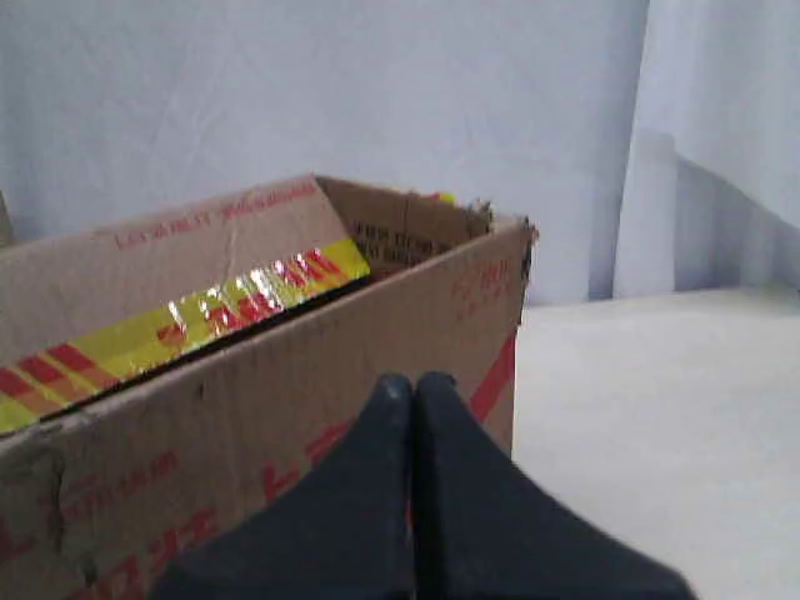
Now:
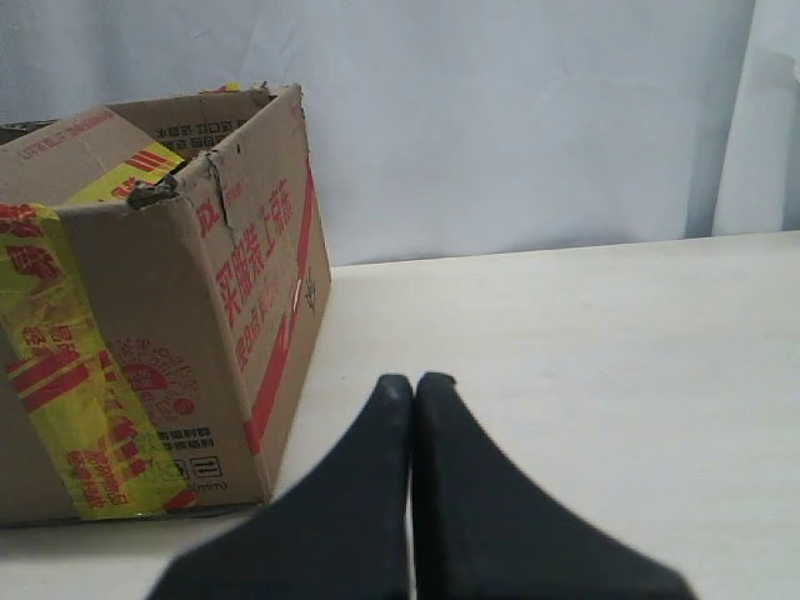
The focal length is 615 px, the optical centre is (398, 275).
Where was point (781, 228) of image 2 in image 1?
[674, 289]
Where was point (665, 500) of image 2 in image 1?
hidden
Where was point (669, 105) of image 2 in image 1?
[567, 177]
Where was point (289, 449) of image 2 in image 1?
hidden
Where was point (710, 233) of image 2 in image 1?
[611, 295]
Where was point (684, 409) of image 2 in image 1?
[591, 467]
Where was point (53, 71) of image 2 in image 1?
out of view
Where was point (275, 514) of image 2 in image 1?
on the gripper
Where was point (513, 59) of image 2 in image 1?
[423, 133]
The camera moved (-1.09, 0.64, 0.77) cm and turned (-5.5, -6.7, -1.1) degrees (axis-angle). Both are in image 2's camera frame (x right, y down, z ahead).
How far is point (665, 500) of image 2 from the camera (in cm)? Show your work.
Same point in image 1: hidden, so can't triangulate
Estimated depth ≈ 37.9 cm
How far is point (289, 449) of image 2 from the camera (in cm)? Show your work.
Same point in image 1: hidden, so can't triangulate
Estimated depth ≈ 44.8 cm
